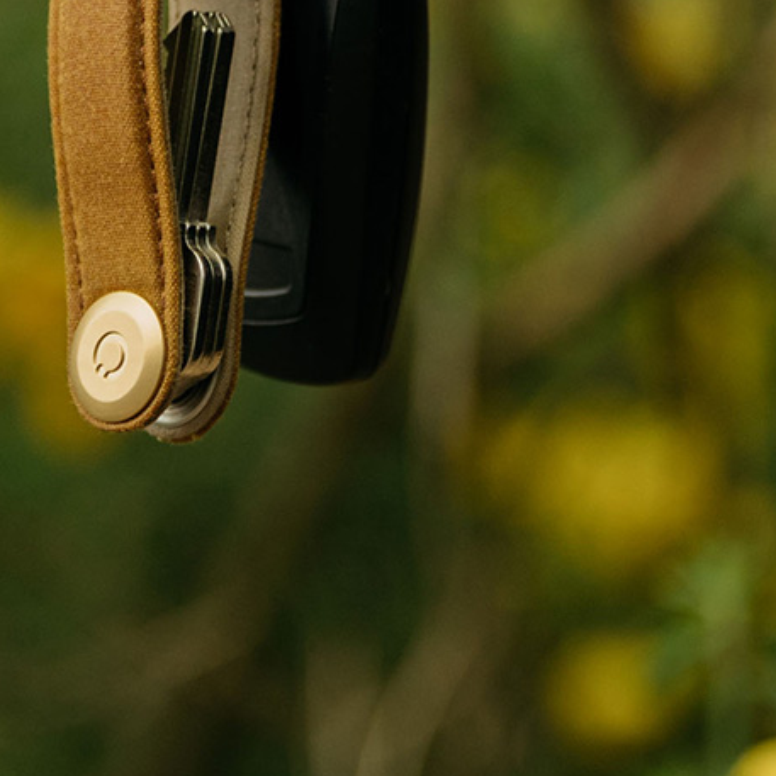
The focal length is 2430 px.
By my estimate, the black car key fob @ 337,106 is 35.1 cm from the camera.
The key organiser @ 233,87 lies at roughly 34.5 cm from the camera.
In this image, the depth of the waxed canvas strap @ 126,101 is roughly 31.9 cm.
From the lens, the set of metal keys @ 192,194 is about 33.8 cm away.
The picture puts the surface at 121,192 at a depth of 32.0 cm.
